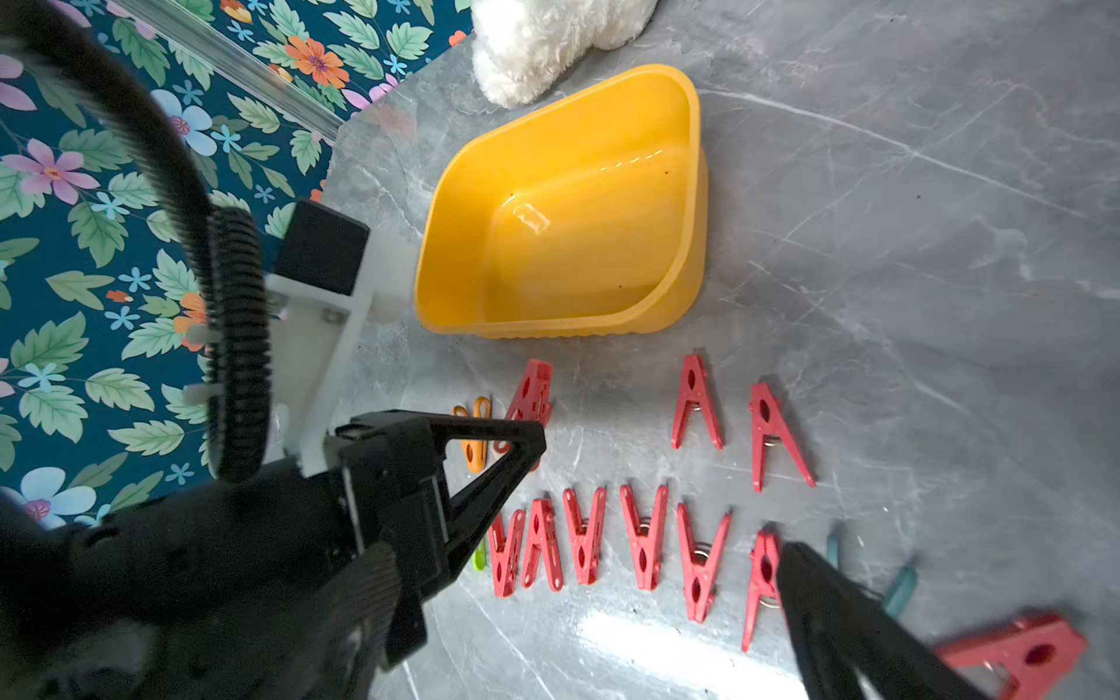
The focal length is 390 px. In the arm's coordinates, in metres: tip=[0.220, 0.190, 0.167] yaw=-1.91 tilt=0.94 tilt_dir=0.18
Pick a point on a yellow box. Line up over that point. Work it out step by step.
Yellow box: pixel (566, 237)
Where the gripper would land: (734, 519)
Gap right in the picture ≈ -0.115 m
Gap up in the picture ≈ 0.205 m
Picture right, in the arm's axes = (cos(yaw), sin(yaw)) = (cos(-1.91), sin(-1.91)) = (-0.333, -0.943)
Picture up, in the arm's axes = (-sin(yaw), cos(yaw)) = (0.943, -0.333)
Move = gap right × picture right + gap up × picture up = -0.115 × (-0.333, -0.943) + 0.205 × (0.943, -0.333) = (0.232, 0.040) m
Goal = tip + move = (0.220, 0.190) + (0.232, 0.040) = (0.452, 0.230) m
Distance to move = √(0.232² + 0.040²) = 0.235 m
Lined up before moving (within 0.02 m)? 0.235 ≥ 0.02, so no
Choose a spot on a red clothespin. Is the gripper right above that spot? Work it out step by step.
Red clothespin: pixel (1036, 647)
Where the gripper would land: (734, 519)
Gap right in the picture ≈ 0.108 m
Gap up in the picture ≈ -0.039 m
Picture right, in the arm's axes = (cos(yaw), sin(yaw)) = (cos(-1.91), sin(-1.91)) = (-0.333, -0.943)
Picture up, in the arm's axes = (-sin(yaw), cos(yaw)) = (0.943, -0.333)
Move = gap right × picture right + gap up × picture up = 0.108 × (-0.333, -0.943) + (-0.039) × (0.943, -0.333) = (-0.073, -0.089) m
Goal = tip + move = (0.220, 0.190) + (-0.073, -0.089) = (0.147, 0.101) m
Distance to move = √((-0.073)² + (-0.089)²) = 0.115 m
Lined up (within 0.02 m)? 0.115 ≥ 0.02, so no
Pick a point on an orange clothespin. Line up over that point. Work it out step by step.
Orange clothespin: pixel (484, 404)
Where the gripper would land: (734, 519)
Gap right in the picture ≈ -0.200 m
Gap up in the picture ≈ 0.076 m
Picture right, in the arm's axes = (cos(yaw), sin(yaw)) = (cos(-1.91), sin(-1.91)) = (-0.333, -0.943)
Picture up, in the arm's axes = (-sin(yaw), cos(yaw)) = (0.943, -0.333)
Move = gap right × picture right + gap up × picture up = -0.200 × (-0.333, -0.943) + 0.076 × (0.943, -0.333) = (0.138, 0.163) m
Goal = tip + move = (0.220, 0.190) + (0.138, 0.163) = (0.358, 0.353) m
Distance to move = √(0.138² + 0.163²) = 0.214 m
Lined up before moving (within 0.02 m)? 0.214 ≥ 0.02, so no
